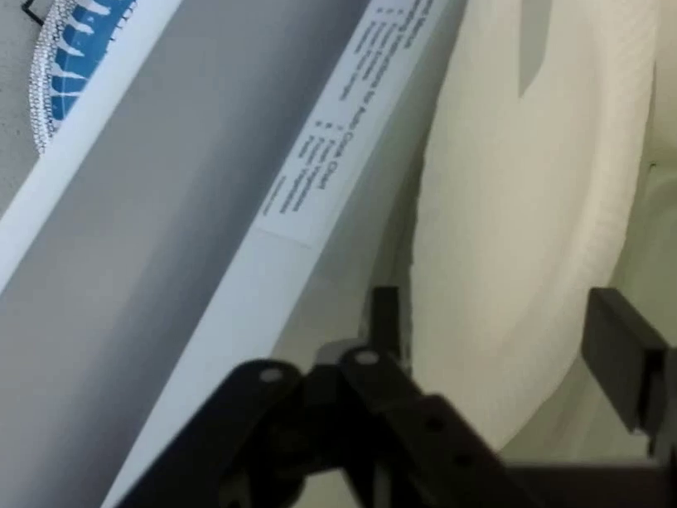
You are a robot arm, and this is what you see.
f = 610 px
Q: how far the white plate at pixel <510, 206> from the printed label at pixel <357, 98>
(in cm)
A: About 7.8 cm
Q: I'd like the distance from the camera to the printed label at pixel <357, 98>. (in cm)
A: About 18.6 cm
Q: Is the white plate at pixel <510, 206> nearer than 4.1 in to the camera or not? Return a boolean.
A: False
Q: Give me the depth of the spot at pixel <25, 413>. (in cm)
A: About 16.5 cm
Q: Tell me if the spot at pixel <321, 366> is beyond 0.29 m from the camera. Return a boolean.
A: False
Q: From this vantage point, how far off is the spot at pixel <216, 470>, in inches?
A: About 3.7 in
